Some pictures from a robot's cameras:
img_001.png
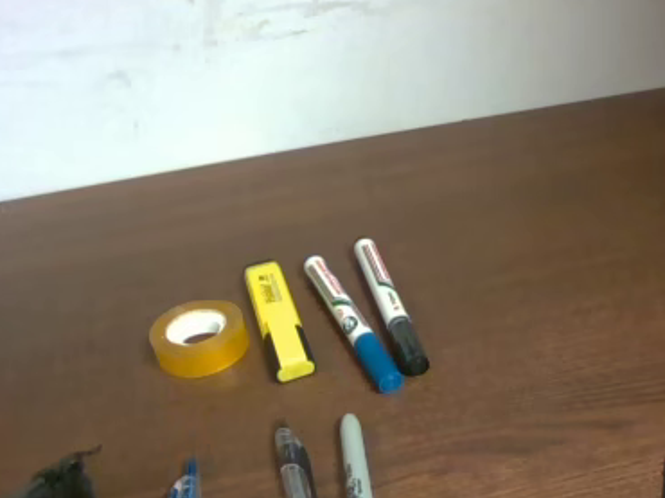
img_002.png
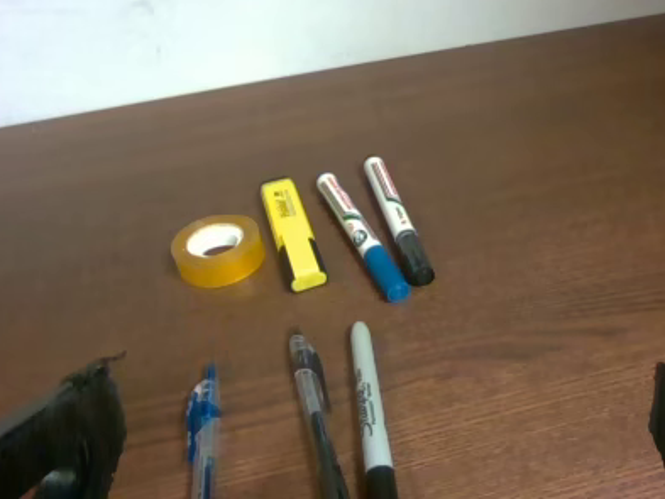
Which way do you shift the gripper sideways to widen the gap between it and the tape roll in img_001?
Right.

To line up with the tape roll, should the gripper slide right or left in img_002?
Left.

